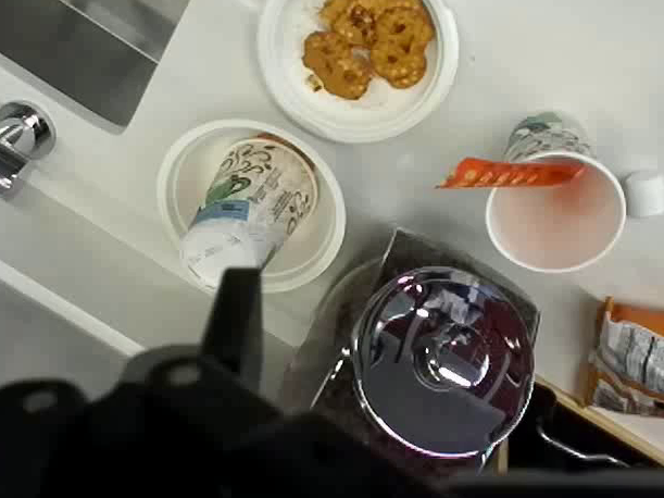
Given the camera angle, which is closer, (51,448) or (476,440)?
(51,448)

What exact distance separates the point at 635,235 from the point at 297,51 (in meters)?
0.305

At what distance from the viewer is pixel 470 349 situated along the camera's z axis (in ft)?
1.967

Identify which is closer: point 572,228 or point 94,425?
point 94,425

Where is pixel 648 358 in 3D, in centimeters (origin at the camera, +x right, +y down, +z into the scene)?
(25.8, 8.9, 65.5)

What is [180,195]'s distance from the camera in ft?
2.300

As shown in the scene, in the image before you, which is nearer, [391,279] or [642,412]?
[391,279]

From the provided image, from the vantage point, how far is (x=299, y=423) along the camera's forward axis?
9.9 cm

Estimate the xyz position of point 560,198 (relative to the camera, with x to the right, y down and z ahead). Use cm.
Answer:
(17.4, -3.9, 61.0)

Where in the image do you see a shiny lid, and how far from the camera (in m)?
(445, 361), 0.598 m

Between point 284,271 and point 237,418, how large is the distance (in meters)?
0.573

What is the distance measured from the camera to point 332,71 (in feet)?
2.016

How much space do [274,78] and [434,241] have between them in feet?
0.622

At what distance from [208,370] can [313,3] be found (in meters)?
0.522

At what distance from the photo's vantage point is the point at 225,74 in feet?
2.131

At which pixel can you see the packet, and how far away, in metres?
(646, 363), 0.659 metres

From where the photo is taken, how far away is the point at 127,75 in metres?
0.706

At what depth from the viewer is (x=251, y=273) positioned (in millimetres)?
156

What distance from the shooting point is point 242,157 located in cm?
66.5
